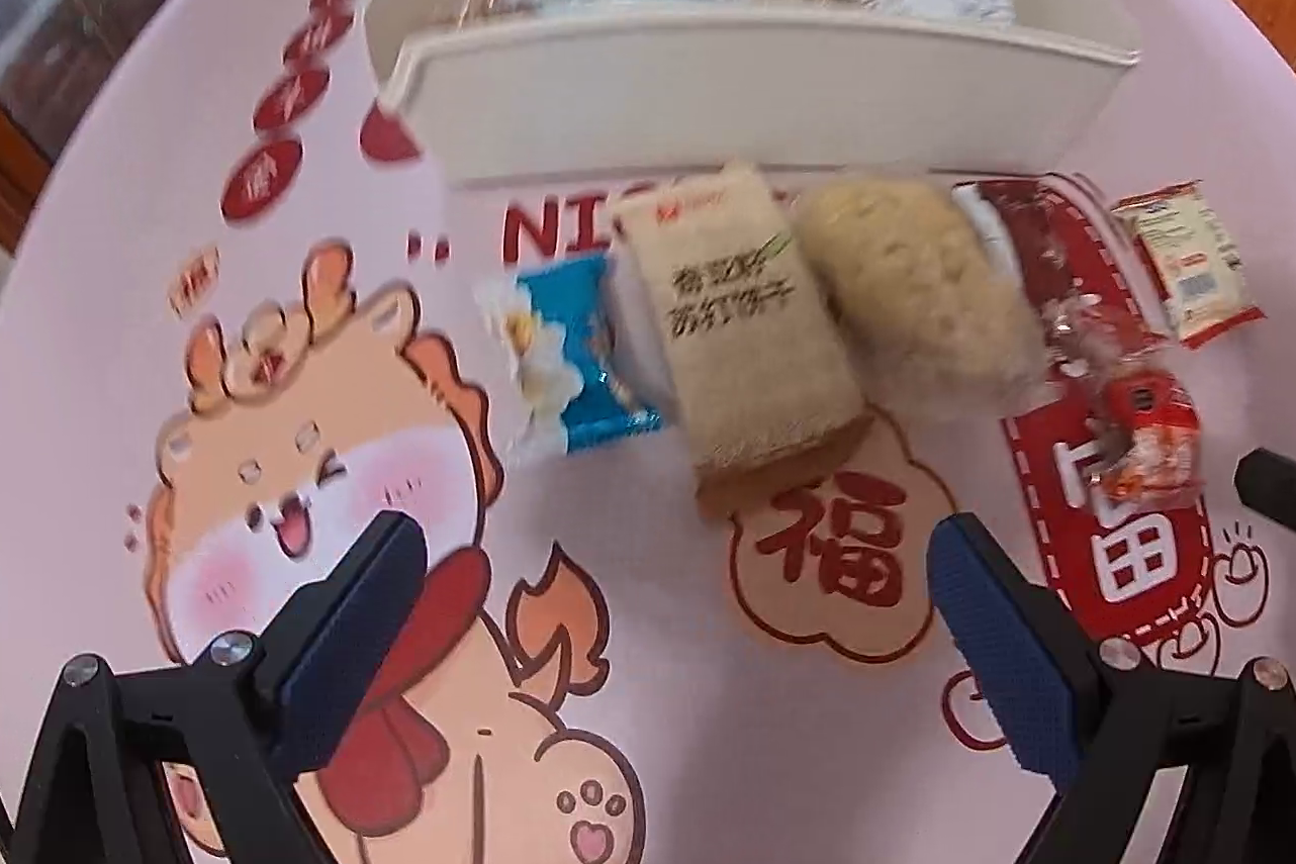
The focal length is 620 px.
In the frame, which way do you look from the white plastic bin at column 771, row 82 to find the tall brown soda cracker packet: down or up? Down
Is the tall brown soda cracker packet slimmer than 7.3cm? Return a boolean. True
